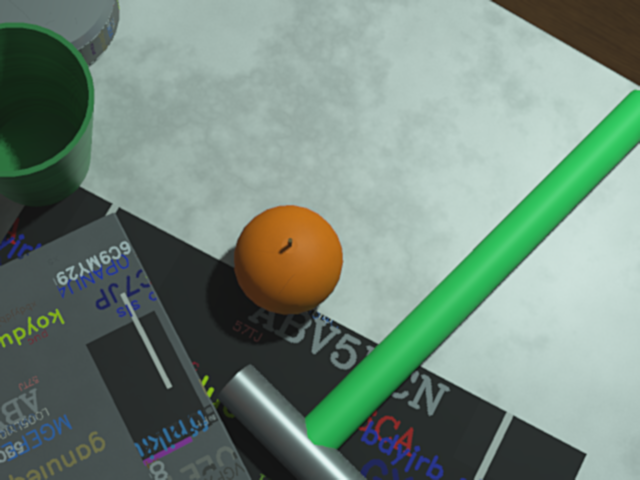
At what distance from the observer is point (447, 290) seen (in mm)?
723

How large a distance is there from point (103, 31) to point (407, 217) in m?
0.213

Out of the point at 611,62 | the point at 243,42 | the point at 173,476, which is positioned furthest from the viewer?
the point at 611,62

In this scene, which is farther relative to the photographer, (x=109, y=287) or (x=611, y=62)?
(x=611, y=62)

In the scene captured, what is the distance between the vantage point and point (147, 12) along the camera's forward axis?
2.595ft

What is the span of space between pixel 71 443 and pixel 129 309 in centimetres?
8.0

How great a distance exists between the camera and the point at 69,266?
0.715 meters

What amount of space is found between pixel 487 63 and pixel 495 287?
0.149 m

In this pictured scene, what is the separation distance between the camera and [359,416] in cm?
70.3

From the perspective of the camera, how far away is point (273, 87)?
2.561 ft

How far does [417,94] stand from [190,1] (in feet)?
0.504

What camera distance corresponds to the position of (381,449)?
0.720m

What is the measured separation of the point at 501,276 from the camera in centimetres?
73.2

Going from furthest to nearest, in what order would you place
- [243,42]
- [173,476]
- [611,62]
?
1. [611,62]
2. [243,42]
3. [173,476]

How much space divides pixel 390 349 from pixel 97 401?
164 millimetres

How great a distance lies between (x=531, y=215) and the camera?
737mm

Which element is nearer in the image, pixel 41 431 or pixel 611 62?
pixel 41 431

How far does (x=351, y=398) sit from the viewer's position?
702mm

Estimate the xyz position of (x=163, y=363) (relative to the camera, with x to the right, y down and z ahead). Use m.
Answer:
(-0.087, 0.068, 0.702)

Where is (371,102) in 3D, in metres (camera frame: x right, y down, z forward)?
(0.032, -0.085, 0.781)

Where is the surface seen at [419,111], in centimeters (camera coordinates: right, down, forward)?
(6.1, -7.9, 78.0)

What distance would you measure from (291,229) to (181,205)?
9.1 centimetres

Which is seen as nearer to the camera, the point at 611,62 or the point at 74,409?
the point at 74,409
